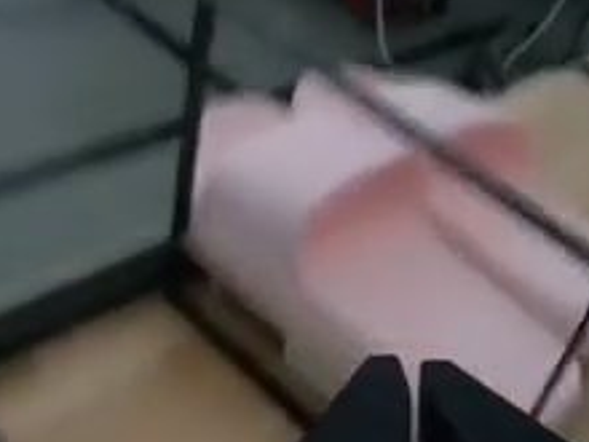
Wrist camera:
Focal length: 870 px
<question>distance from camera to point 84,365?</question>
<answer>Roughly 42.8 centimetres</answer>
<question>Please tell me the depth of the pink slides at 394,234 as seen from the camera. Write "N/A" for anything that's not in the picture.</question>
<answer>Roughly 43.1 centimetres</answer>
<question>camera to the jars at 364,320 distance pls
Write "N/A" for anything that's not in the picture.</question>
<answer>N/A</answer>
